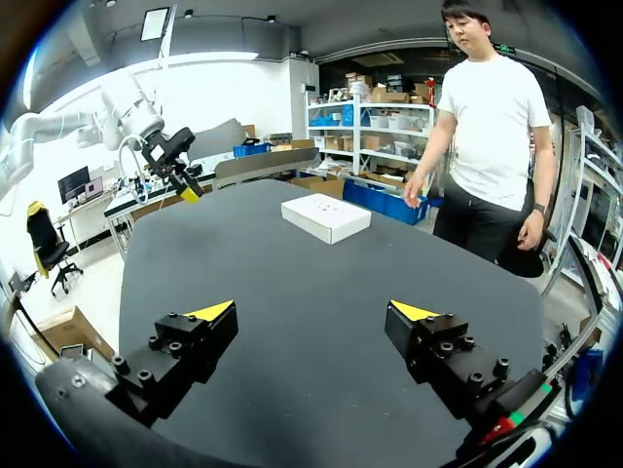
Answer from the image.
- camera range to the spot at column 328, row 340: 237 millimetres
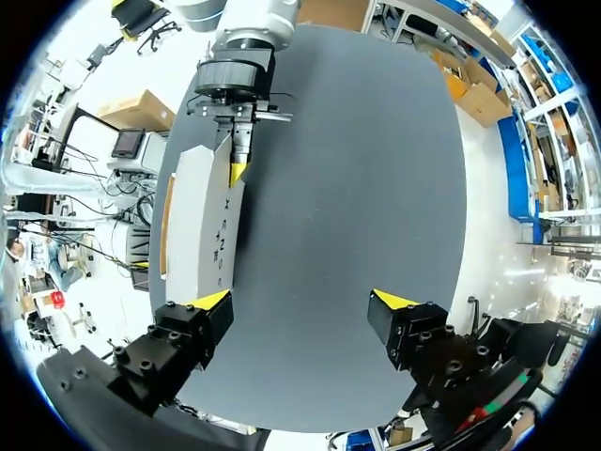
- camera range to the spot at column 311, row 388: 337 millimetres
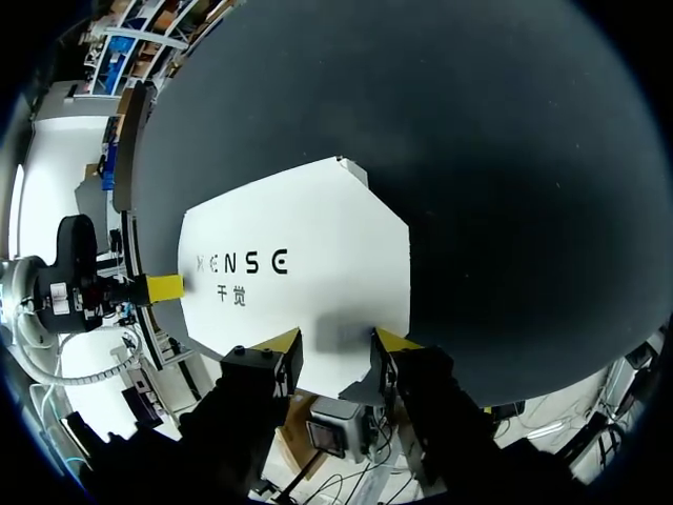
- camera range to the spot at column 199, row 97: 252 millimetres
